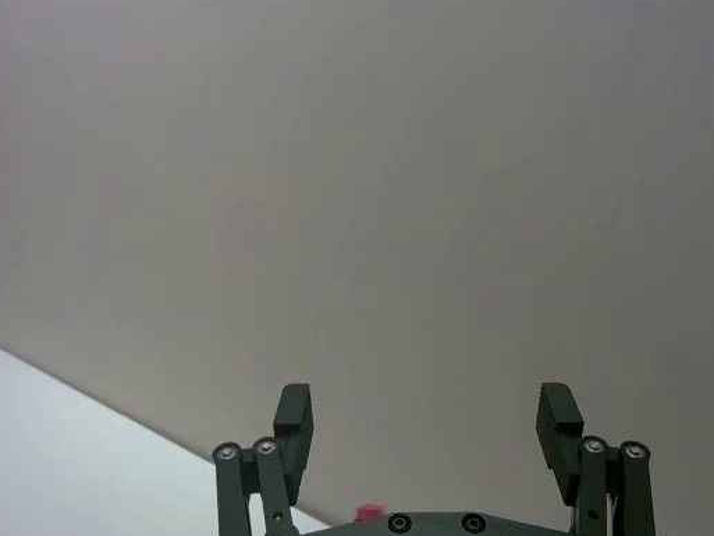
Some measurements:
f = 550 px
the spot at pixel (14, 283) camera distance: 68 centimetres
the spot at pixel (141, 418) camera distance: 58 centimetres
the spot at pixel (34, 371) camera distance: 67 centimetres
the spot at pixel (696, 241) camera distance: 25 centimetres
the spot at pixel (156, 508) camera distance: 45 centimetres
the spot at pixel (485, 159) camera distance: 31 centimetres
